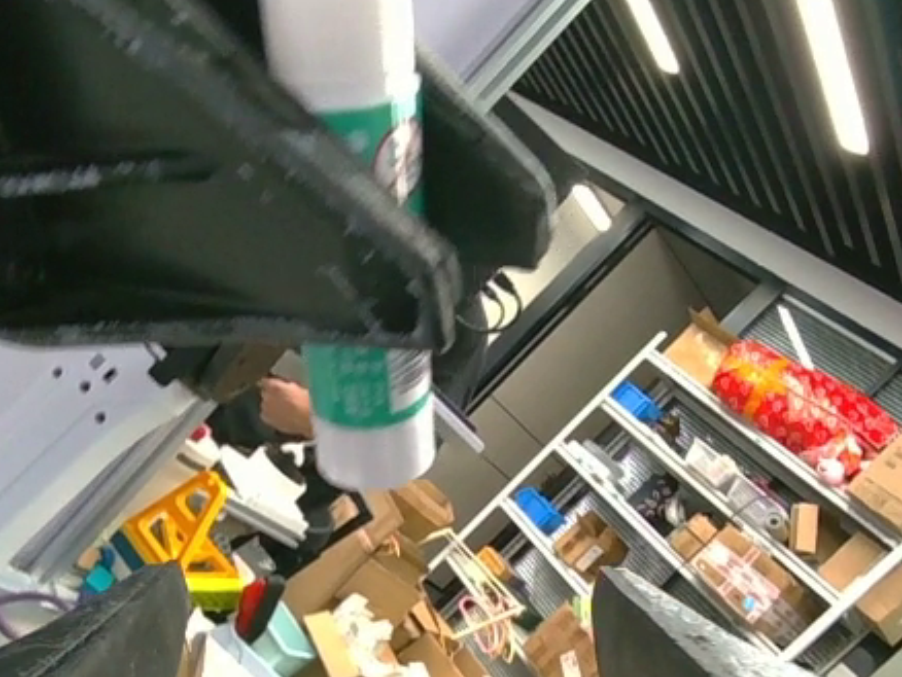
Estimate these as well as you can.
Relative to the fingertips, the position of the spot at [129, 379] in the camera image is higher.
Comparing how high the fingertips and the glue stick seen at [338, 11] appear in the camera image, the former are lower.
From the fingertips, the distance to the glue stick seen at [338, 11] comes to 8.6 cm.
